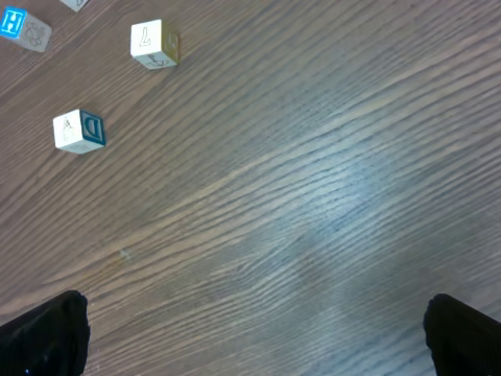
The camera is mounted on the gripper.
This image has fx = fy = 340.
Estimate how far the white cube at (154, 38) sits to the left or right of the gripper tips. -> Roughly 9.6 cm left.
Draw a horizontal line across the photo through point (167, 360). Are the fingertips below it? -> No.
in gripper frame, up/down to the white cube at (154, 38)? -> Nudge it 6.7 cm up.
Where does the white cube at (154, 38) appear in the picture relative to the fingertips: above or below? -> The white cube at (154, 38) appears above the fingertips in the picture.
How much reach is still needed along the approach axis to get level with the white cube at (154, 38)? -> 24.5 cm in the pointing direction.
